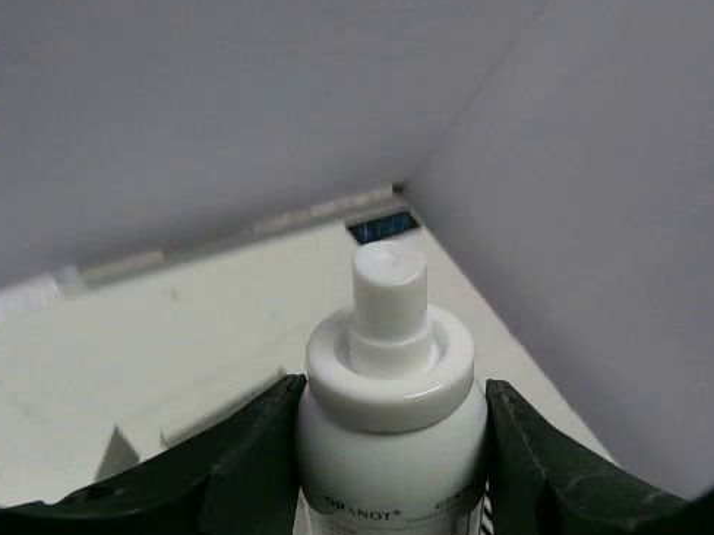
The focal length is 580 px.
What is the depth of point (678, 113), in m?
0.528
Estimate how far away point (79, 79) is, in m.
0.298
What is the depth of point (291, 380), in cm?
13.9
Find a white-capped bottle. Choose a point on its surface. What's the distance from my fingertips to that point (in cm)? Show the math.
Where the fingertips would meet: at (395, 391), depth ≈ 14.9 cm
White-capped bottle: at (392, 405), depth ≈ 10.8 cm
Ahead = object depth − fingertip depth = 10.8 − 14.9 = -4.1 cm
Right of the fingertips ≈ 0.1 cm
Down from the fingertips ≈ -0.2 cm
Distance = √(ahead² + right² + down²) = √((-4.1)² + 0.1² + (-0.2)²) = 4.1 cm
